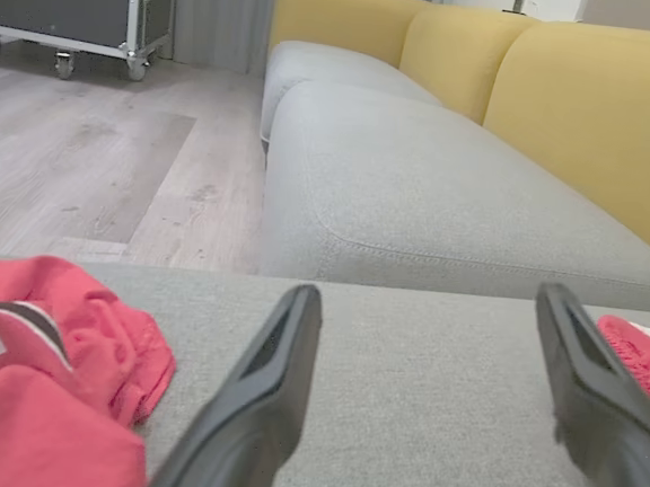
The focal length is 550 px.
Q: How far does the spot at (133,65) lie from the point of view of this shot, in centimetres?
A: The camera is 255 centimetres from the spot at (133,65).
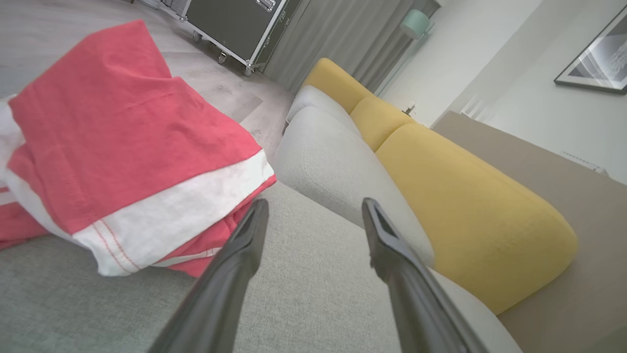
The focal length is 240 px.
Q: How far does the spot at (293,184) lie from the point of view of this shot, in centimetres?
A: The camera is 65 centimetres from the spot at (293,184).
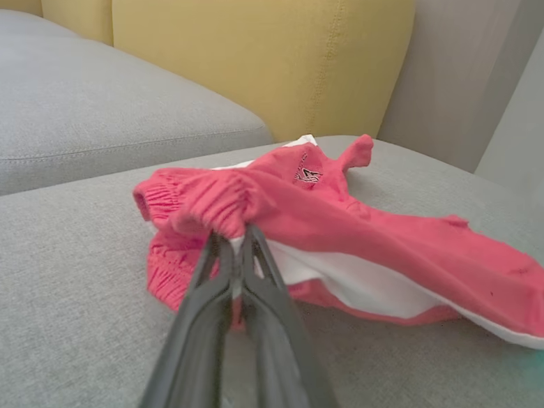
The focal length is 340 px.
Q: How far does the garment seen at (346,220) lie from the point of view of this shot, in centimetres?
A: The camera is 15 centimetres from the garment seen at (346,220).
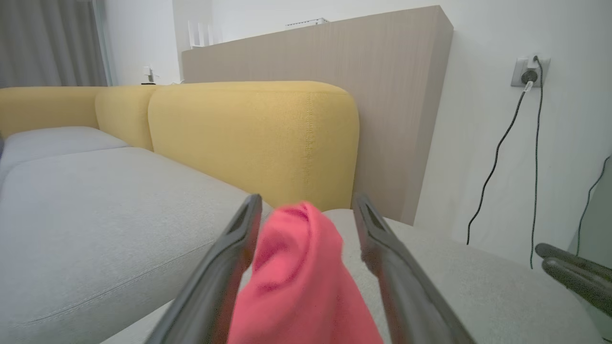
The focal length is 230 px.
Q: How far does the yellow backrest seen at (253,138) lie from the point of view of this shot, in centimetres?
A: The camera is 73 centimetres from the yellow backrest seen at (253,138).
